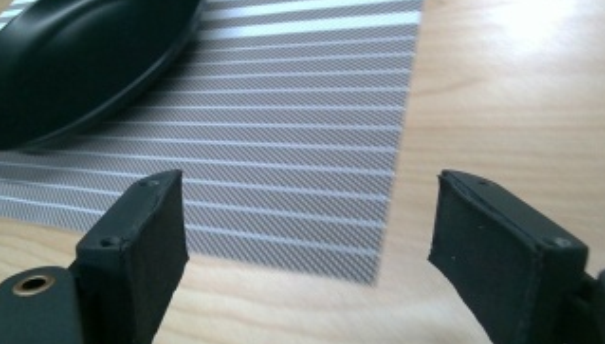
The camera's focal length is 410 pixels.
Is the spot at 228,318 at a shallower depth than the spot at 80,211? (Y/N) Y
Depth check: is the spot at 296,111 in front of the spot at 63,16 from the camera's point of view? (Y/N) Y
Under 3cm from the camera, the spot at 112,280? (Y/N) N
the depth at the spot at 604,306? roughly 6.4cm
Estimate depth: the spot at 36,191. roughly 24.6cm
